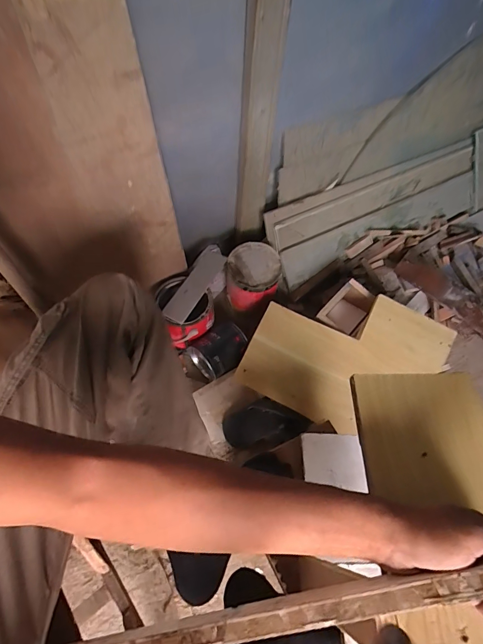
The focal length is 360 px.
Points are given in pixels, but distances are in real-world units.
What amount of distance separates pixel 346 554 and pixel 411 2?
1.218 meters

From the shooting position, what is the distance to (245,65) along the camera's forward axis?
728mm

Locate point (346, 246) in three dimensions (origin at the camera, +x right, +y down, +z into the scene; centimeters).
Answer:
(34.3, -24.5, 116.1)

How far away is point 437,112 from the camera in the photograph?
3.623 ft

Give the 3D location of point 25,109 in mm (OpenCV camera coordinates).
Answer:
(-327, -324, 550)

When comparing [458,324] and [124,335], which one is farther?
[458,324]

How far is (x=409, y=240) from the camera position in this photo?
4.052 feet

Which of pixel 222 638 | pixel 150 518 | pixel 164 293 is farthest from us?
pixel 164 293

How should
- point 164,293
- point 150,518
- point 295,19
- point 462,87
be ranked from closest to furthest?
point 150,518
point 295,19
point 164,293
point 462,87

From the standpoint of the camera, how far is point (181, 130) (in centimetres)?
79.4

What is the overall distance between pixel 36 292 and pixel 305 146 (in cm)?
78.4

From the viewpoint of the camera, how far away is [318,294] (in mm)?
1136

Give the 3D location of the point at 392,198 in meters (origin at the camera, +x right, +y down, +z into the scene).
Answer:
(0.512, -0.418, 1.197)

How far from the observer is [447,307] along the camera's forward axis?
1.109 meters

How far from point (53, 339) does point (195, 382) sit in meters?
0.540

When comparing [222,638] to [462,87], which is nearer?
[222,638]

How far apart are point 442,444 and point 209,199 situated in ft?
2.825

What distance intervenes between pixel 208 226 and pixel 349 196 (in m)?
0.462

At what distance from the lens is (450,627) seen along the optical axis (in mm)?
307

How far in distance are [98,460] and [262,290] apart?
0.739 meters

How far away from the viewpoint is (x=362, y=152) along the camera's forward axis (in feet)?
3.573

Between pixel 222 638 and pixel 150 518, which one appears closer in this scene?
pixel 150 518

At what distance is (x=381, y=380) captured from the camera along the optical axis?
40.8cm
